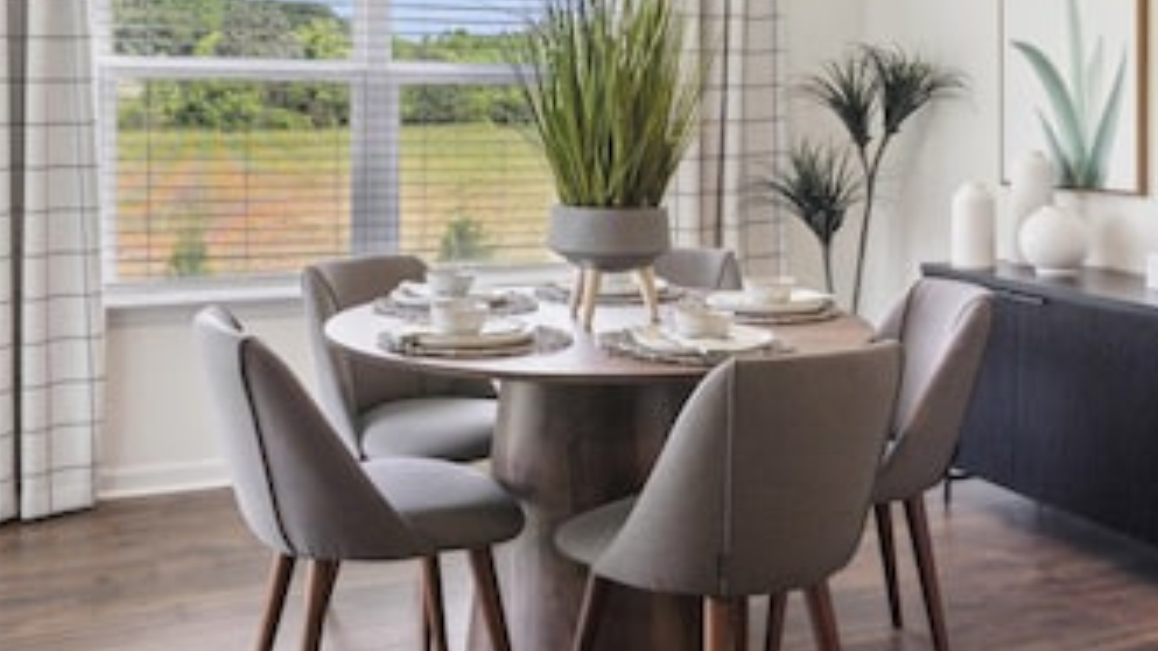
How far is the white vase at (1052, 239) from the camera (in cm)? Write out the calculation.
Endpoints: (1016, 239), (1088, 239)
True size: about 21.7 cm
Apparent size = 1088 - 1016 = 72 px
Focal length: about 1370 px
Distance from the camera = focal length * true size / apparent size = 1370 * 21.7 / 72 = 412.9 cm
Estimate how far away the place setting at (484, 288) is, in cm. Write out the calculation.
Endpoints: (384, 297), (537, 291)
True size: about 34.9 cm
Apparent size = sqrt((537 - 384)^2 + (297 - 291)^2) = 153 px
Distance from the camera = focal length * true size / apparent size = 1370 * 34.9 / 153 = 312.5 cm
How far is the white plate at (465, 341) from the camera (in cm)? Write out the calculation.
Endpoints: (394, 343), (537, 332)
True size: about 28.0 cm
Apparent size = sqrt((537 - 394)^2 + (343 - 332)^2) = 143 px
Distance from the camera = focal length * true size / apparent size = 1370 * 28.0 / 143 = 268.3 cm
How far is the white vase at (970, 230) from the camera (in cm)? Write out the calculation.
Endpoints: (973, 182), (973, 269)
True size: about 27.9 cm
Apparent size = 269 - 182 = 87 px
Distance from the camera = focal length * true size / apparent size = 1370 * 27.9 / 87 = 439.3 cm
